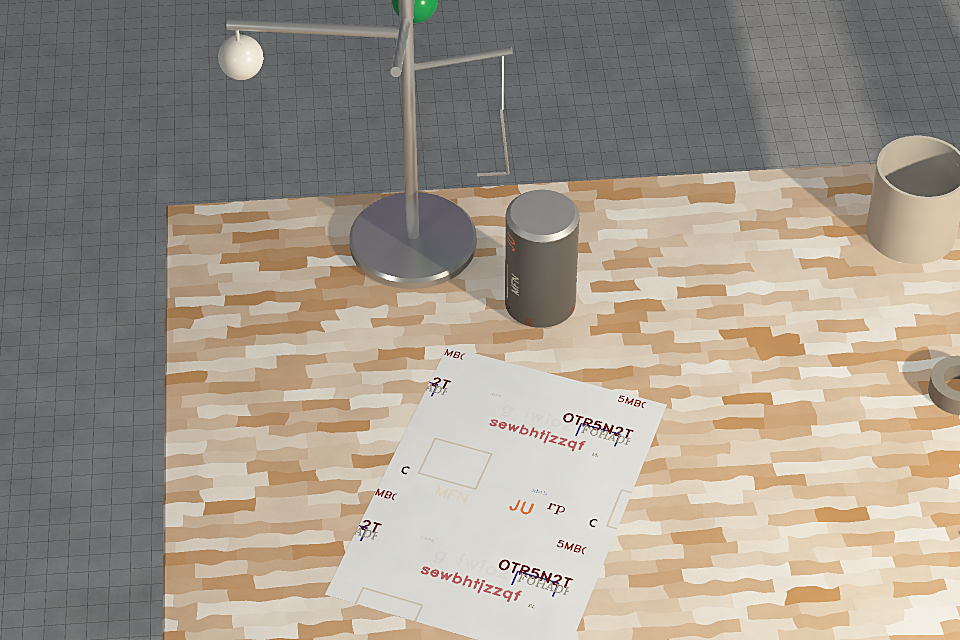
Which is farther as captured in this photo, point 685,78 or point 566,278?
point 685,78

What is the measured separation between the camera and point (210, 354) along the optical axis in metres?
2.15

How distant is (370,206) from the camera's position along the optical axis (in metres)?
2.26

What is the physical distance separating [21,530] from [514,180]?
2.940ft

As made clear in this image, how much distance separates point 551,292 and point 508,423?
0.425 ft

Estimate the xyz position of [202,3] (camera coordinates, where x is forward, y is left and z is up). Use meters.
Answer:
(3.681, 0.434, 0.495)

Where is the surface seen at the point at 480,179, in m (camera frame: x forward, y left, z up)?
(3.413, -0.001, 0.204)

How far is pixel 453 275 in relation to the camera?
2.21 meters

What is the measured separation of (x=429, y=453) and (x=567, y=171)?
140.1 cm

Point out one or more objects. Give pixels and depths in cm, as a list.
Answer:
- ball (240, 57): 206.0 cm

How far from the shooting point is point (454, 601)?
6.452 feet

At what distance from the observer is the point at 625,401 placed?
6.939ft

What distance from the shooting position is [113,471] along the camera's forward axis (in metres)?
3.05

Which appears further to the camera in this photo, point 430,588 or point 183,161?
point 183,161

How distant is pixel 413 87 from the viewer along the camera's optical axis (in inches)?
82.53

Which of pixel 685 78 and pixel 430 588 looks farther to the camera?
pixel 685 78

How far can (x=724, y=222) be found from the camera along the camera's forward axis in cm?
226.9

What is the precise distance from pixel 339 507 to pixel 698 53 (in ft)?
5.67
